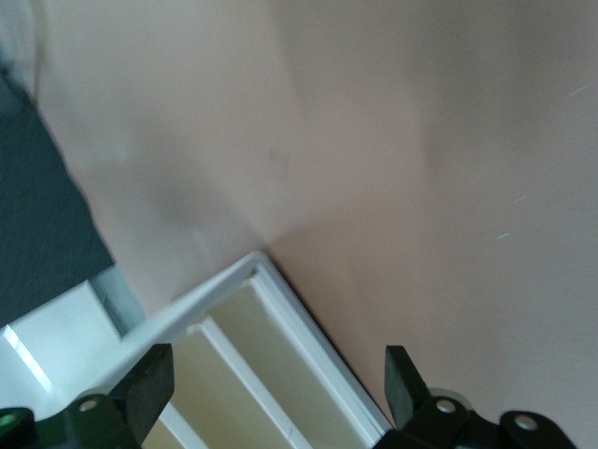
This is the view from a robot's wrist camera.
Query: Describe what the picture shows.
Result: Two black gripper fingers reach in from the bottom edge near a white-framed object with pale divided sections, on a plain beige-grey surface with a dark textured item at the left.
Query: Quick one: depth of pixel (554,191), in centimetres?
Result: Depth: 18.9 cm.
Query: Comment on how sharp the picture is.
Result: The picture is somewhat soft and blurry.
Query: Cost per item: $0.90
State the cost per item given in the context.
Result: $0.90 per item
